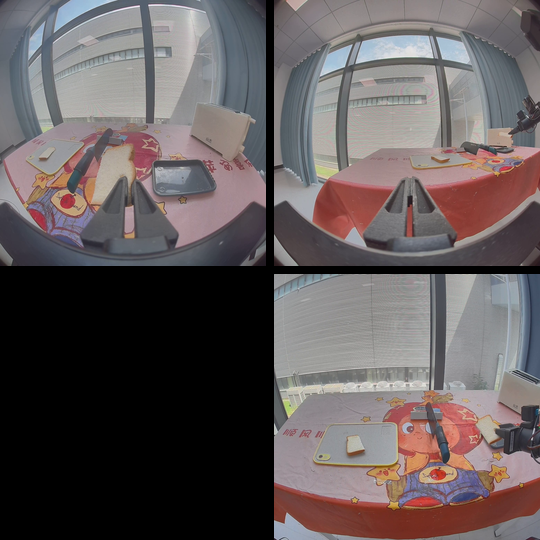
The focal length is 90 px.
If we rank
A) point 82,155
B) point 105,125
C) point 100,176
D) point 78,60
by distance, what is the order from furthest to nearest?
point 78,60 → point 105,125 → point 82,155 → point 100,176

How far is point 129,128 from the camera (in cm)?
51.3

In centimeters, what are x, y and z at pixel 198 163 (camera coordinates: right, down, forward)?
(19.8, 9.3, 23.0)

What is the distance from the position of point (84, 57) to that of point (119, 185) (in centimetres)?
124.4

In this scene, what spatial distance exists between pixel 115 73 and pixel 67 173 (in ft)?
2.968

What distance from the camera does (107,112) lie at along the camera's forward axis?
39.42 inches

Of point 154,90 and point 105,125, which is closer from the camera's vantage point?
point 105,125

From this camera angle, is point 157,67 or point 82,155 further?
point 157,67

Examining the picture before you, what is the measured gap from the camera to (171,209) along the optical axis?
5.44 inches

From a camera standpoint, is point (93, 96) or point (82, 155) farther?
point (93, 96)

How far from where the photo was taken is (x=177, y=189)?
0.170 meters

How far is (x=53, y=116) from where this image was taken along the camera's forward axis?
111.2 centimetres

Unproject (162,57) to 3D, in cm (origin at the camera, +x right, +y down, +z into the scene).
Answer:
(25.1, -64.2, 61.2)

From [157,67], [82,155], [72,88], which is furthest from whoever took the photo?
[72,88]

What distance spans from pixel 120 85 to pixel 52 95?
1152mm

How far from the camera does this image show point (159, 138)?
1.302ft

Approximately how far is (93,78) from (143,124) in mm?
803

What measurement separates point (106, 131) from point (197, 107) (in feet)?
1.289

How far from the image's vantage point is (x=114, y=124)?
0.576 meters

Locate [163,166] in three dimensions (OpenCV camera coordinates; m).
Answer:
(0.088, 0.095, 0.240)

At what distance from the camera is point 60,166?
236 millimetres

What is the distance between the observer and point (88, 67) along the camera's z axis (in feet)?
2.629

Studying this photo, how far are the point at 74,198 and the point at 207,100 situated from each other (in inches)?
41.81
